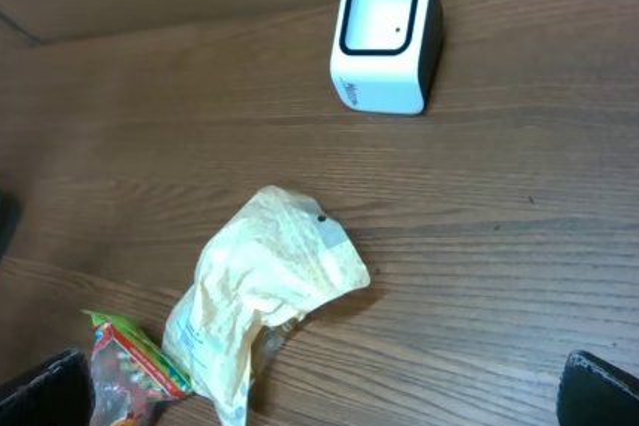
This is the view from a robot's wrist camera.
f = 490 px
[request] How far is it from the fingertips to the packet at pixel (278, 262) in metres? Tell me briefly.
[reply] It's 0.305 meters.
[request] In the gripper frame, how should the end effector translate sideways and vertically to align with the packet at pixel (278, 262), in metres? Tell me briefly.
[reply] Go 0.038 meters left and 0.141 meters down.
